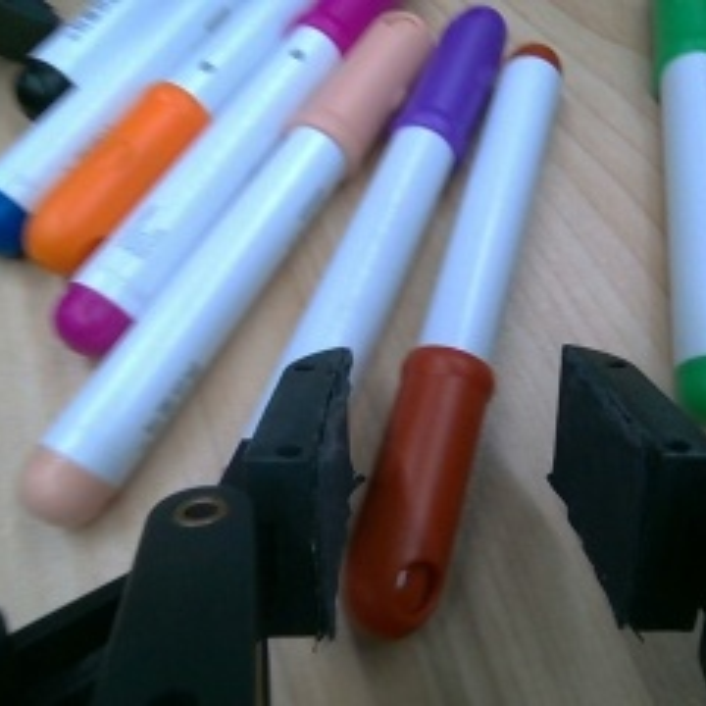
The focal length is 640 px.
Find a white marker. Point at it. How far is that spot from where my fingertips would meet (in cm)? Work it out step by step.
Where the fingertips would meet: at (452, 390), depth ≈ 11.2 cm
White marker: at (119, 413), depth ≈ 10.8 cm
Ahead = object depth - fingertip depth = 10.8 - 11.2 = -0.4 cm
Right of the fingertips ≈ -5.7 cm
Down from the fingertips ≈ 0.4 cm
Straight-line distance = √(ahead² + right² + down²) = √((-0.4)² + (-5.7)² + 0.4²) = 5.7 cm
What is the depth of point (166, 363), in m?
0.113
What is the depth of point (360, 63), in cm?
14.6
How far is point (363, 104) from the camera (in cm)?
14.1
